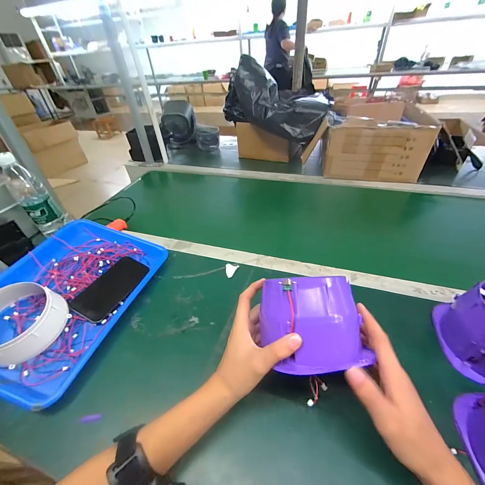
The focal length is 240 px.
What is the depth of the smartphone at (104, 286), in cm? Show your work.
Edge pixels: (80, 316), (140, 262)
Real size parallel to the image plane ≈ 16.1 cm
Size in the image = √((140 − 80)² + (316 − 262)²) = 81 px
Depth = focal length × real size ÷ size in the image = 240 × 16.1 ÷ 81 = 47.7 cm
